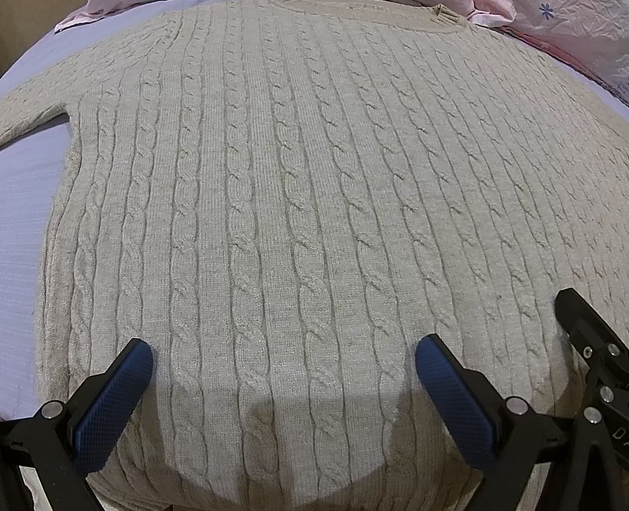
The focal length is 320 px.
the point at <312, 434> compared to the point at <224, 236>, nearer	The point at <312, 434>.
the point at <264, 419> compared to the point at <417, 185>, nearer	The point at <264, 419>.
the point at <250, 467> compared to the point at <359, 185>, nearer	The point at <250, 467>.
